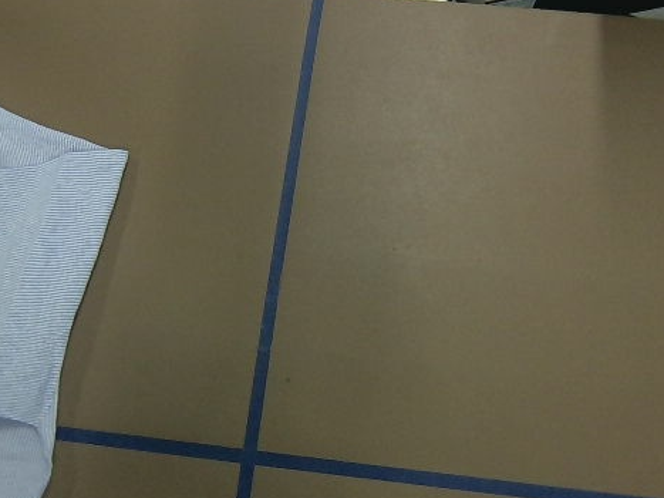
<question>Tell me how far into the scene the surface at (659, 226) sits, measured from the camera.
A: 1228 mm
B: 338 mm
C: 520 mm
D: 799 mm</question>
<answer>C</answer>
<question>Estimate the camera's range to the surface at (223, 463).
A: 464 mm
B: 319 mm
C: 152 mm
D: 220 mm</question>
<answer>A</answer>
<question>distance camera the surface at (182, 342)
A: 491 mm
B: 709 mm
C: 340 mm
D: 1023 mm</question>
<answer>A</answer>
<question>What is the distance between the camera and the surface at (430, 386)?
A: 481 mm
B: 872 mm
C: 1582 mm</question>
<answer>A</answer>
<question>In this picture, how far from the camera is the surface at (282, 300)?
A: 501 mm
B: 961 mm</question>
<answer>A</answer>
